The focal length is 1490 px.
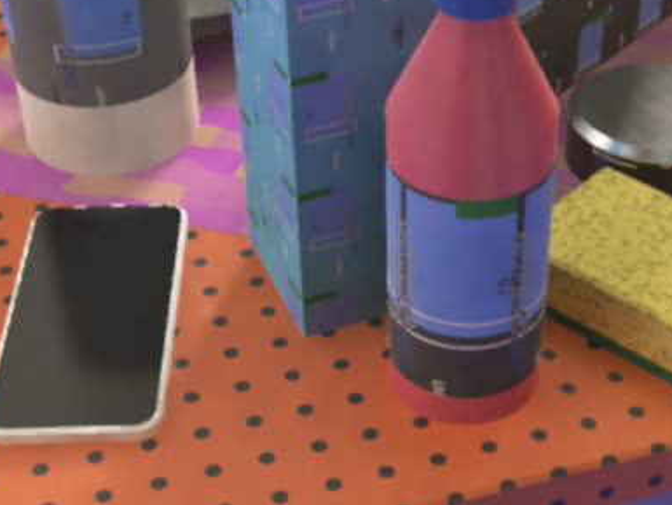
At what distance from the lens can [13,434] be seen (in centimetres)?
59.8

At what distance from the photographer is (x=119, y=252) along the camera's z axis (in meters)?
0.68

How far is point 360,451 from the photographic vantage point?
0.59 m

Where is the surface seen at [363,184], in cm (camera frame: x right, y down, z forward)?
(1.1, -2.8, 60.7)

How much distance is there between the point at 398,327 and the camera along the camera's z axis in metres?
0.59

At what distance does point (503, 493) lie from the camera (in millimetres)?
578

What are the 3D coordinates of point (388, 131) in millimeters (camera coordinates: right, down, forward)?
(19, -44, 545)

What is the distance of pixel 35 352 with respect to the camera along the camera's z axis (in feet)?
2.08

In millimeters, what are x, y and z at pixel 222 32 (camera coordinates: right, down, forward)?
(-63, -122, 831)

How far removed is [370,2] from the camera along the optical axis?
0.56 meters

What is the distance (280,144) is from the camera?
60.1 cm

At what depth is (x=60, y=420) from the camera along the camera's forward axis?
60.1cm
